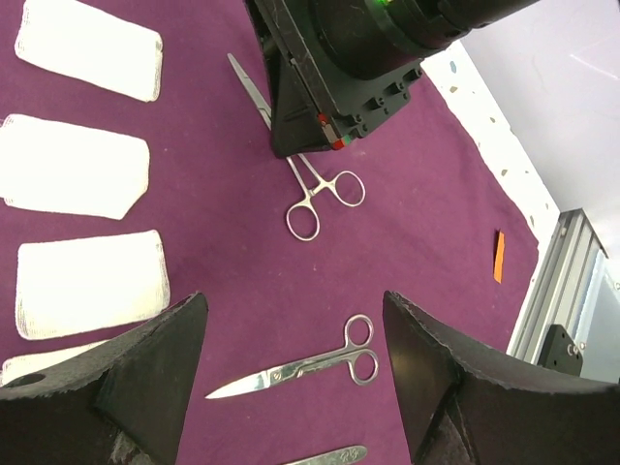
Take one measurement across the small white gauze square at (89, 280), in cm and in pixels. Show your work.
Actual size ≈ 4.9 cm
Edges: (85, 238), (95, 330)
Apparent size = sqrt((95 - 85)^2 + (330 - 238)^2) = 93 px
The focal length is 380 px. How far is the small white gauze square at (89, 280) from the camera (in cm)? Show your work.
Depth = focal length * actual size / apparent size = 380 * 4.9 / 93 = 20.0 cm
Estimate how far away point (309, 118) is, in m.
0.23
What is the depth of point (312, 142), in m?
0.24
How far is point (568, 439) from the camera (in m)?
0.05
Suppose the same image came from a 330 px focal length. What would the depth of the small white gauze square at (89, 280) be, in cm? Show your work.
Depth = focal length * actual size / apparent size = 330 * 4.9 / 93 = 17.4 cm
